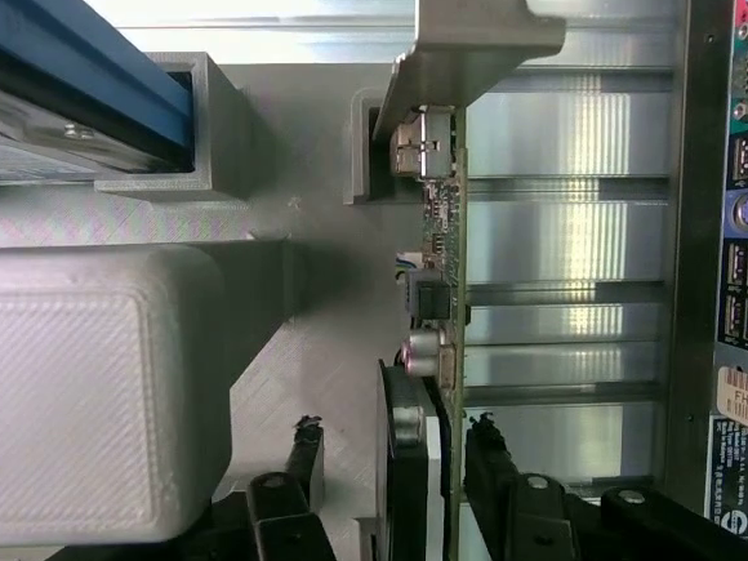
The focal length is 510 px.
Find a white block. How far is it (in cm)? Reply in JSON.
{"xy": [97, 414], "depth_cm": 4.6}
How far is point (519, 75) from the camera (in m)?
0.18
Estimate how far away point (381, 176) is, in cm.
16.3
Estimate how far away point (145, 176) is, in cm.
14.2
